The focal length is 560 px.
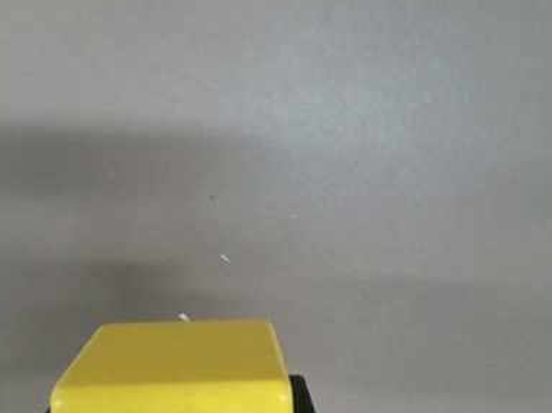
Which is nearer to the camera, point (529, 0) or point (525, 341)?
point (529, 0)

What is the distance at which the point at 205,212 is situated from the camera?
249 millimetres

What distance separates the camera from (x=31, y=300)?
24.7 centimetres

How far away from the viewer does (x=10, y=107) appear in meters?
0.234

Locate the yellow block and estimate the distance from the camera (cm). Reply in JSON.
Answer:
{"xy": [168, 405], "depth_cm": 11.7}

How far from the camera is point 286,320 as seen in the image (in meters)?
0.260

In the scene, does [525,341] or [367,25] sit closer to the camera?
[367,25]

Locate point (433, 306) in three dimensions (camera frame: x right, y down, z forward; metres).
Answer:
(0.072, 0.046, 0.266)

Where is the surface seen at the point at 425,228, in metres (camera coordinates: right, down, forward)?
(0.067, 0.010, 0.261)

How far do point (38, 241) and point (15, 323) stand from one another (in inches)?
1.60

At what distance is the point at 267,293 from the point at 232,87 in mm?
94

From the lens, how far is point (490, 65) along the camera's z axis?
0.830ft

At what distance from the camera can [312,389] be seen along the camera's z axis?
266 mm

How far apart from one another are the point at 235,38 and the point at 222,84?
0.067ft

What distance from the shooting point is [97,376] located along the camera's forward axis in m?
0.123

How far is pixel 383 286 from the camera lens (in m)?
0.262

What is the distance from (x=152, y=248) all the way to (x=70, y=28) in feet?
0.336
